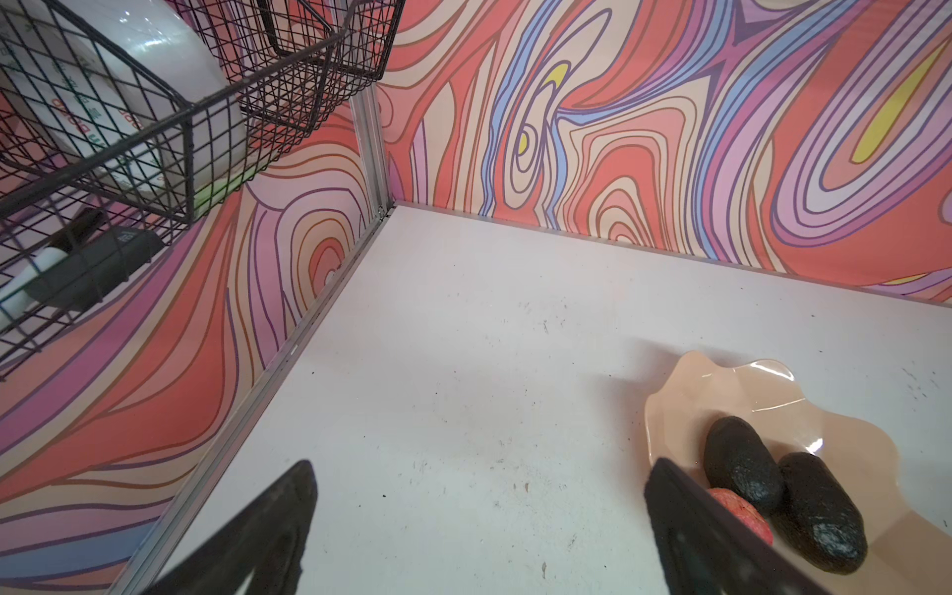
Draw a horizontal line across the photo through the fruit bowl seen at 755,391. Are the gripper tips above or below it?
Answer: below
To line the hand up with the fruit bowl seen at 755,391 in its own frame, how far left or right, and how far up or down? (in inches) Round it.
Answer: right: 13 inches; down: 7 inches
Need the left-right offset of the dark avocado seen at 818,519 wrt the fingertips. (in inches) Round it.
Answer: right: 12 inches
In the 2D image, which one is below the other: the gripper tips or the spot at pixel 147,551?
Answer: the spot at pixel 147,551
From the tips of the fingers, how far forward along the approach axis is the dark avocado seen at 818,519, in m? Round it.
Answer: approx. 0.11 metres
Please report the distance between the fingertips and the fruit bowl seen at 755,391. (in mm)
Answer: approx. 436 millimetres
